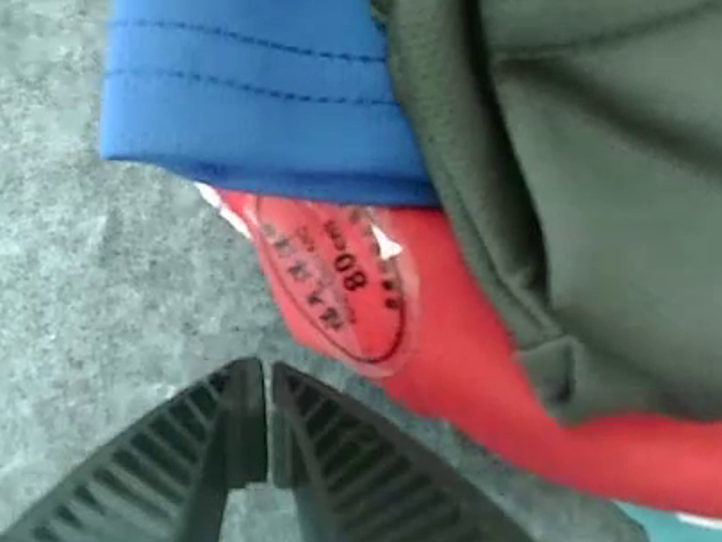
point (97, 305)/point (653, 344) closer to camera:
Point (653, 344).
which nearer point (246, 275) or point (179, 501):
Point (179, 501).
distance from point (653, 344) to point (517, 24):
4.2 cm.
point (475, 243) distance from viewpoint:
11.2 cm.
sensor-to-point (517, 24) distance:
9.7 cm.
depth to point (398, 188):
11.6 cm.
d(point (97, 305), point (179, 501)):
6.8 cm.
